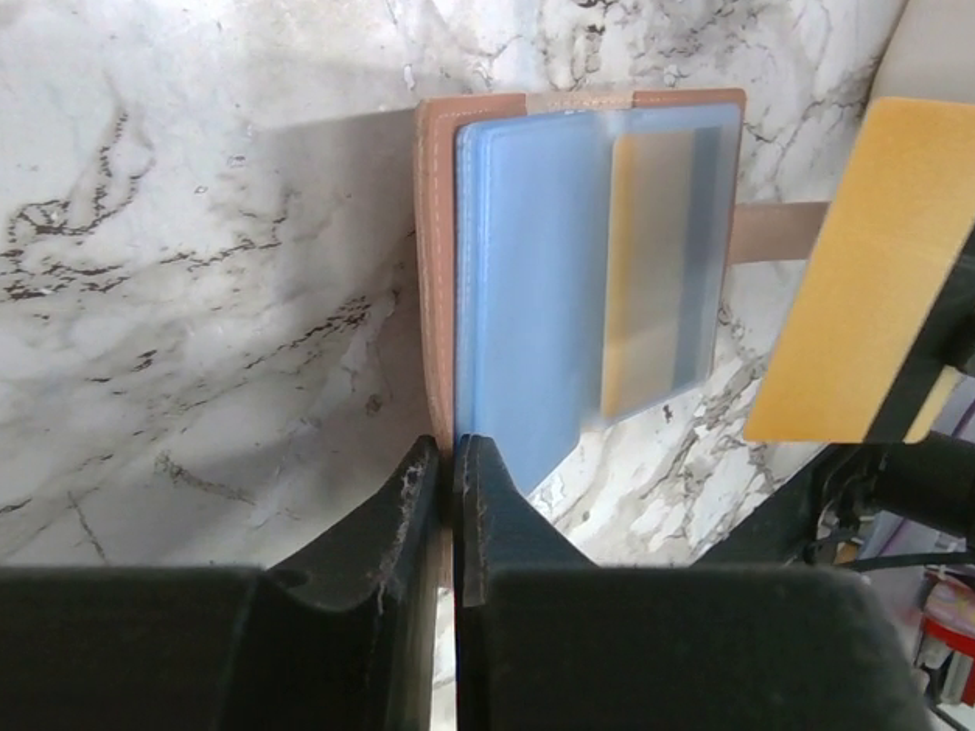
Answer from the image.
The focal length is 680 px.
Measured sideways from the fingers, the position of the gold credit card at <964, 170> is 4.2 inches to the right.
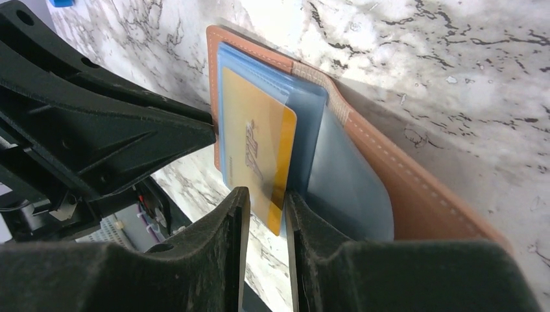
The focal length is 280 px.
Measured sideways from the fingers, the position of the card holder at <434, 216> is 2.4 inches to the right.
